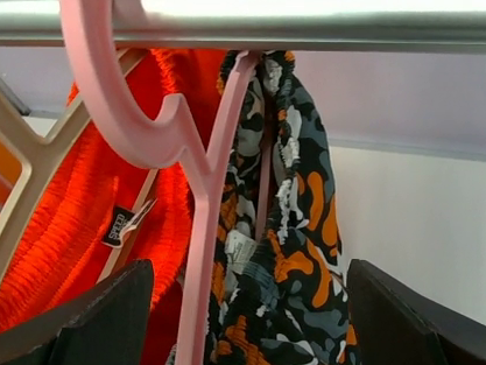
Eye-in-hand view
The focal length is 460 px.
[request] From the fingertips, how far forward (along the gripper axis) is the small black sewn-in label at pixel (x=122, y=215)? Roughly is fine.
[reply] 5 inches
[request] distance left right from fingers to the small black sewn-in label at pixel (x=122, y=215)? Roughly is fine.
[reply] left 4 inches
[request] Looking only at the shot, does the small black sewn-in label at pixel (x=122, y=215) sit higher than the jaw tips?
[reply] yes
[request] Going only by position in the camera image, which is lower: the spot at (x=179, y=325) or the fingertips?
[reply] the spot at (x=179, y=325)
